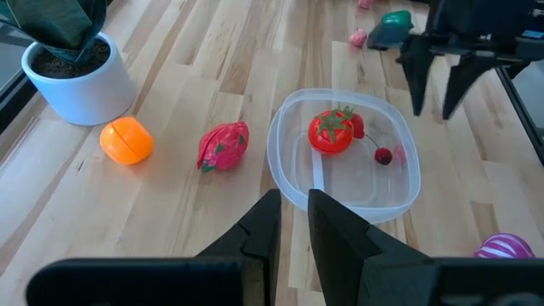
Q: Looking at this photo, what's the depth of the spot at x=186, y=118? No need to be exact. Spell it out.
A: Thirty-seven centimetres.
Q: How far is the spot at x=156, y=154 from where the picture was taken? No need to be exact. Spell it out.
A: Thirty-three centimetres.
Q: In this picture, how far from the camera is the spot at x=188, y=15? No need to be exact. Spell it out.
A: Forty-nine centimetres.
